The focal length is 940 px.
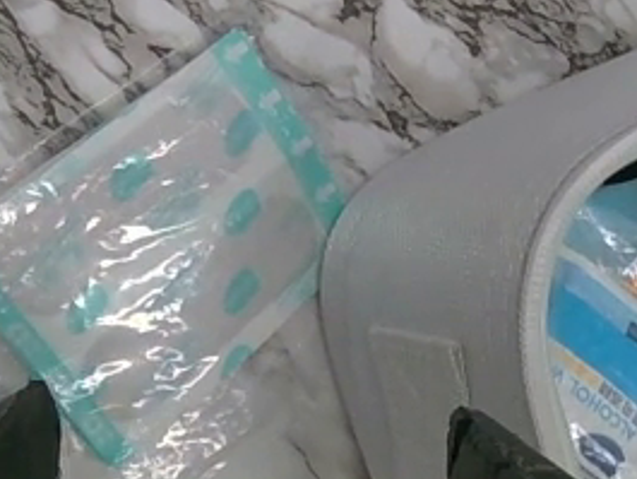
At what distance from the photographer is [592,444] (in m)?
0.24

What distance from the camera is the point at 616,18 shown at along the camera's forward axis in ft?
0.96

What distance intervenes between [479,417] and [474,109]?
0.486 feet

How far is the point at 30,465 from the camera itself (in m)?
0.13

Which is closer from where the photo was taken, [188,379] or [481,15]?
[188,379]

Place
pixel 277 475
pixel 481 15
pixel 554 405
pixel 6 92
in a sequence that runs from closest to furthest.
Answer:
pixel 554 405 → pixel 6 92 → pixel 277 475 → pixel 481 15

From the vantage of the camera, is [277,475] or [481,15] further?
[481,15]

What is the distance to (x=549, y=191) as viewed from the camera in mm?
182

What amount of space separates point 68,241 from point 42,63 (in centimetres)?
4.0

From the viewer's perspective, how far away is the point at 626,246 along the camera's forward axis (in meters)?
0.27

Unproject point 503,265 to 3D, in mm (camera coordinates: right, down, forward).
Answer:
(35, 5, 182)

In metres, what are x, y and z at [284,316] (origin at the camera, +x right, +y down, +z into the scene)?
(-0.009, 0.020, 0.239)

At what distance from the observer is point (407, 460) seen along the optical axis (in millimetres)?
227

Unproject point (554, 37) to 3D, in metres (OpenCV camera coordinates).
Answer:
(0.069, -0.058, 0.282)

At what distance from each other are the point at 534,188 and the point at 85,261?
0.10 metres

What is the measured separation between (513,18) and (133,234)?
128 mm

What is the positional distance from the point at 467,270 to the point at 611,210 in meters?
0.09

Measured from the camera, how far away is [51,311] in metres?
0.21

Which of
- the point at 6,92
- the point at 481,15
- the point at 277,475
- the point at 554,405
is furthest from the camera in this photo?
the point at 481,15

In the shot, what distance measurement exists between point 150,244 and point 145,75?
40mm

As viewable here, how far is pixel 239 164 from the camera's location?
23.2cm

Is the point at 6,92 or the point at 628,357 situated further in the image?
the point at 628,357

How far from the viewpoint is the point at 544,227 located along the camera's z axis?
0.18 m
